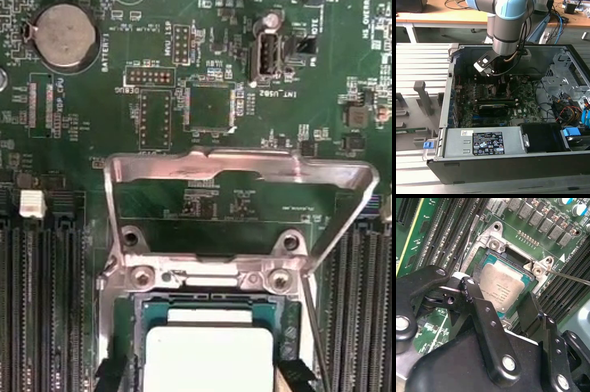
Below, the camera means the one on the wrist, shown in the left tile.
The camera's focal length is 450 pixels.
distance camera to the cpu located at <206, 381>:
15.4 centimeters
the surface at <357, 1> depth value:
16.0 centimeters
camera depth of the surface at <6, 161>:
15.4 centimeters
